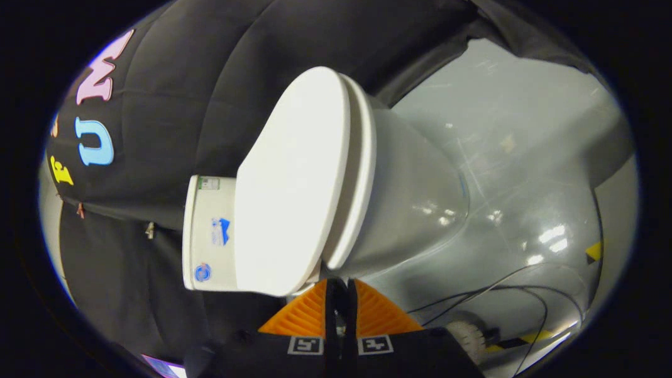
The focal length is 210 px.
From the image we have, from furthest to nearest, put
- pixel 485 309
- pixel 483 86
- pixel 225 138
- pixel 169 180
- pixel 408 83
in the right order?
pixel 169 180
pixel 225 138
pixel 408 83
pixel 483 86
pixel 485 309

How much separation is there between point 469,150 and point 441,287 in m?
0.276

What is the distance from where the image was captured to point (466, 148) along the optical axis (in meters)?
0.303

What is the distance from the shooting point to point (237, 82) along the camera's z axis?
0.461m

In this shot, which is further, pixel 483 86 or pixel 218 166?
pixel 218 166

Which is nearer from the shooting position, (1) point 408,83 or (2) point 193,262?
(2) point 193,262

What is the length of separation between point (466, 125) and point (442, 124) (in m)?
0.057

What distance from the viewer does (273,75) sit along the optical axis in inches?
18.55

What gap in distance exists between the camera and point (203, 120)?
1.756 ft

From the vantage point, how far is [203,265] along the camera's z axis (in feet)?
1.340

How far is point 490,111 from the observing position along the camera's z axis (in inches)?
10.37

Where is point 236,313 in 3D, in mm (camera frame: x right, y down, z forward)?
(-645, 886, 959)

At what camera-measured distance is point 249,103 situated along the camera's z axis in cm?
53.7

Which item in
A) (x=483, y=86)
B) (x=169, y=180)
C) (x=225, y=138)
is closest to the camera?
(x=483, y=86)

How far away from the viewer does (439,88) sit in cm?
37.1

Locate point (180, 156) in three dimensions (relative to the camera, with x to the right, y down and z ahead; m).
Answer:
(-0.609, -0.156, 0.634)

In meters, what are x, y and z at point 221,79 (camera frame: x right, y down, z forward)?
(-0.321, -0.358, 0.433)

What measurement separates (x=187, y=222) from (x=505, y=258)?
67.3 cm

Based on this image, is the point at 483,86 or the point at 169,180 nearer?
the point at 483,86

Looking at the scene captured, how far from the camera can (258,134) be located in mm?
652

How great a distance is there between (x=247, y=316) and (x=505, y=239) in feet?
4.641

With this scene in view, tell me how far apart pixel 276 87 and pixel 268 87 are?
0.079 ft

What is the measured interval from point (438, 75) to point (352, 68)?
0.243 m
